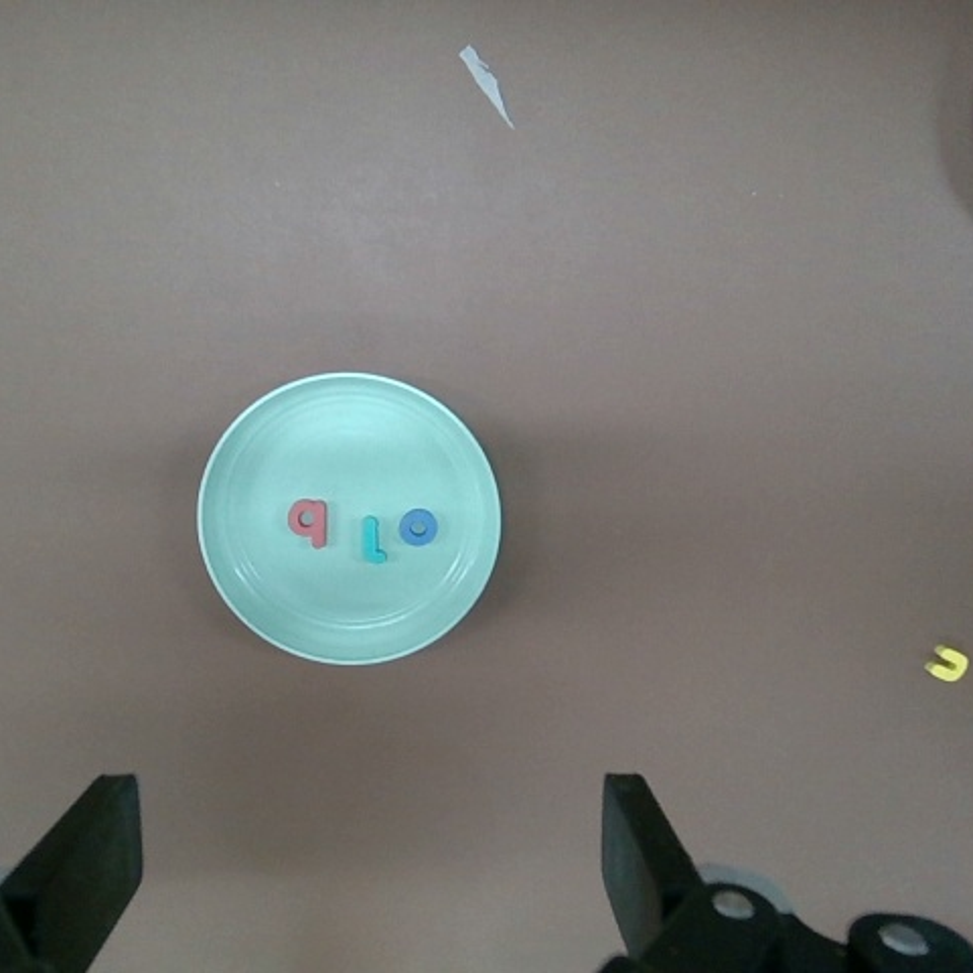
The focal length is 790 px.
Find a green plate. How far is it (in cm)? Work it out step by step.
Location: (365, 446)
Endpoints: (199, 518), (499, 518)
Apparent span = 499 - 199 = 300 px
Actual span ≈ 19.5 cm
Distance = focal length · actual span / apparent span = 790 · 19.5 / 300 = 51.4 cm
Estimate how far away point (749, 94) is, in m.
0.490
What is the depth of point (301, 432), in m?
0.516
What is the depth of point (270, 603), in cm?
53.1
